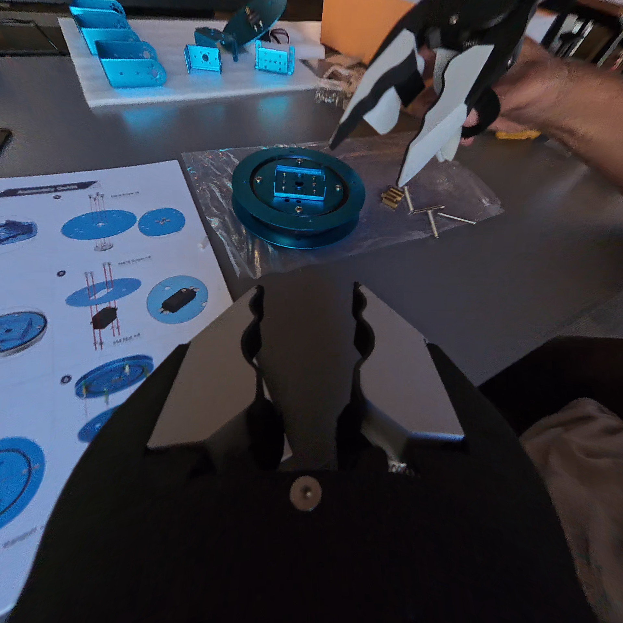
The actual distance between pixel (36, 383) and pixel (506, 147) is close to 555 mm.
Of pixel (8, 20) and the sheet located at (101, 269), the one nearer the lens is the sheet located at (101, 269).
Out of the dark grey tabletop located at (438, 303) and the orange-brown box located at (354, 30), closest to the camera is the dark grey tabletop.
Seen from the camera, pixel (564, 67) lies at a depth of 228 mm.
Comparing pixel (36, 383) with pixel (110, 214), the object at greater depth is pixel (110, 214).
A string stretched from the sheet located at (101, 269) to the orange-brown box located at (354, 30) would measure 573 mm.
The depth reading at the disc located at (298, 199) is 225 mm.
